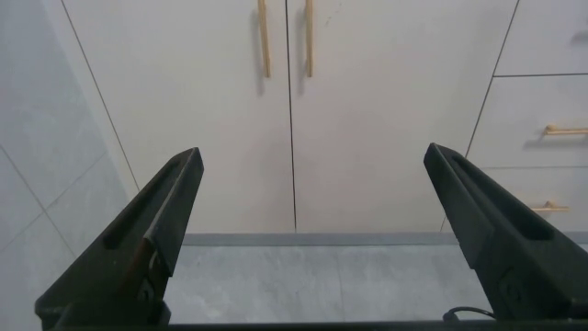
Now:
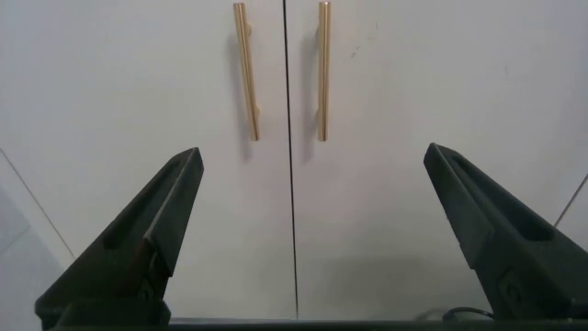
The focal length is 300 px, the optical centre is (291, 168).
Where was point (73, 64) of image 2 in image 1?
[164, 28]
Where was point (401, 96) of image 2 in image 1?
[355, 49]
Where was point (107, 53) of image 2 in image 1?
[184, 21]
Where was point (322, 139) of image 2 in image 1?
[309, 75]
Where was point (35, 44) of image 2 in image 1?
[144, 16]
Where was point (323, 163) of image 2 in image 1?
[310, 95]
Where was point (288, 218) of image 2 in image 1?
[288, 138]
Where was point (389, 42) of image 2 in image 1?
[346, 16]
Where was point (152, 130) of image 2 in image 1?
[205, 71]
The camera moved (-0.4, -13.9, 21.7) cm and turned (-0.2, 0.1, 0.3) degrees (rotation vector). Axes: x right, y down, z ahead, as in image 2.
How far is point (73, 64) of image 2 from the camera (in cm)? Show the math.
In image 1: (164, 28)
Lens distortion: small
Without the rotation = (164, 28) rotated by (0.2, -0.1, -0.3) degrees = (162, 27)
Parallax in x = 162 - 73 = 89 px
Pixels from centre = 162 - 291 = -129 px
Depth = (focal length * move right - pixels from centre * move ahead) / parallax = (300 * (-0.4) - (-129) * 21.7) / 89 = (-120 - (-2799.3)) / 89 = 2679.3 / 89 = 30.1 cm
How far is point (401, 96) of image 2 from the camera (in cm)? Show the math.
In image 1: (355, 49)
Lens distortion: small
Without the rotation = (355, 49) rotated by (0.2, -0.1, -0.3) degrees = (354, 47)
Parallax in y = 47 - 96 = -49 px
Pixels from centre = 47 - 168 = -121 px
Depth = (focal length * move down - pixels from centre * move ahead) / parallax = (300 * (-13.9) - (-121) * 21.7) / (-49) = (-4170 - (-2625.7)) / (-49) = -1544.3 / (-49) = 31.5 cm
